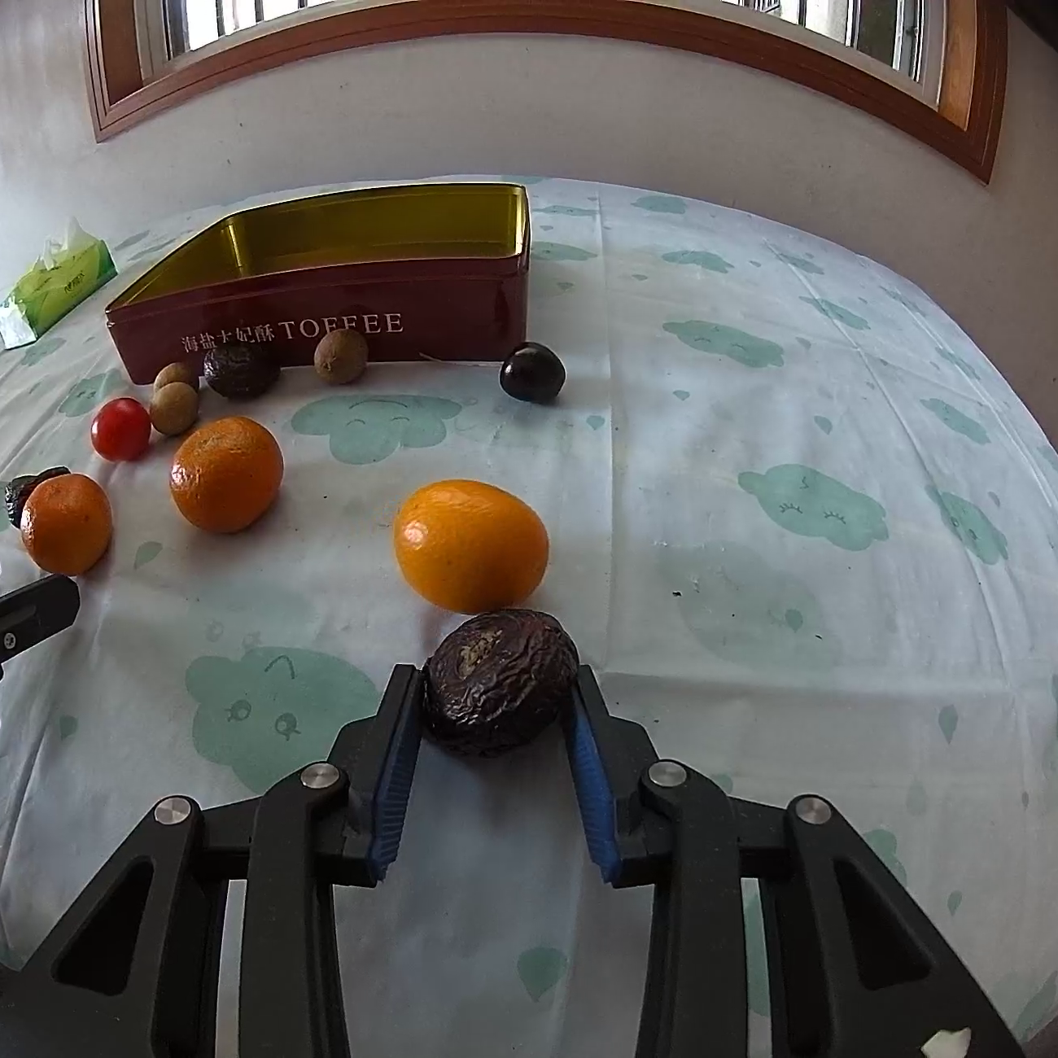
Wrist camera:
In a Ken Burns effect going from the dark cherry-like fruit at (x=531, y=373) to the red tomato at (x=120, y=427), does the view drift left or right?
left
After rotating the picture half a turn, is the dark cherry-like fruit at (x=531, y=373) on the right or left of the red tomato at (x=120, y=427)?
left
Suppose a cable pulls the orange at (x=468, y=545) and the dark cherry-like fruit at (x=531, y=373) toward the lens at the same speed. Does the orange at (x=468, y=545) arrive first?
yes
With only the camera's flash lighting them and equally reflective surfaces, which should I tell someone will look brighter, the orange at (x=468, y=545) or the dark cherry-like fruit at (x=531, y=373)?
the orange
